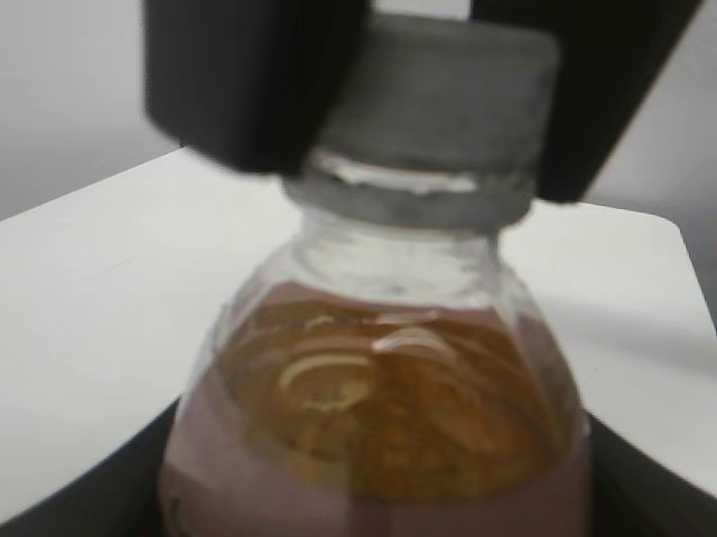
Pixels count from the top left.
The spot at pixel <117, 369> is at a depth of 30.1 centimetres.
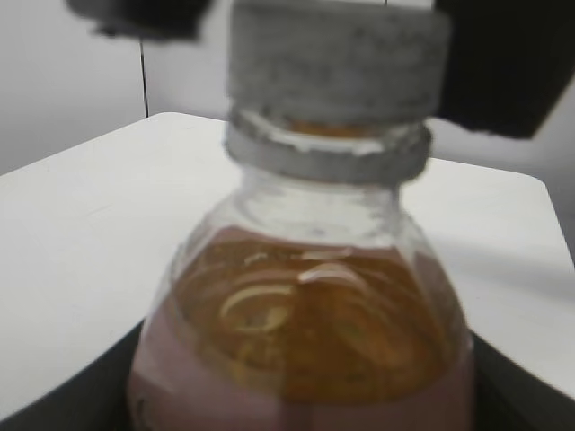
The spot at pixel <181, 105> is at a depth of 66.7 centimetres.
